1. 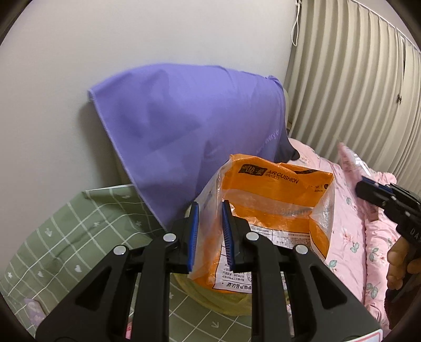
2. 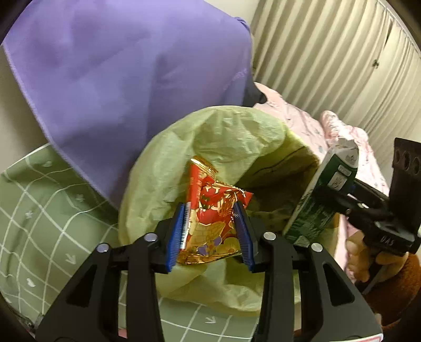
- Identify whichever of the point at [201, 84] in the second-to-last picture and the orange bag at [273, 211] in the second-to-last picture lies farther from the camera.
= point at [201, 84] in the second-to-last picture
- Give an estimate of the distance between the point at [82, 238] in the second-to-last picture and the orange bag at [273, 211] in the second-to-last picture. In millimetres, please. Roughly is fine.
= 303
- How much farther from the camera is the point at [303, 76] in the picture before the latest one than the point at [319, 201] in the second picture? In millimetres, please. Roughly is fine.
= 1176
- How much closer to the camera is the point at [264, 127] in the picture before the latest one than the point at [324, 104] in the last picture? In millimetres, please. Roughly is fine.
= 883
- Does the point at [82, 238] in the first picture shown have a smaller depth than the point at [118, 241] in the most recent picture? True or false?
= False.
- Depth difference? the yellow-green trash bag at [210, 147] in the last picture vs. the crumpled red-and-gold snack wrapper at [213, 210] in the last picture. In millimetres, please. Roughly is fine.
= 38
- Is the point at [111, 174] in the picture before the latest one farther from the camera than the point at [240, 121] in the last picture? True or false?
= True.
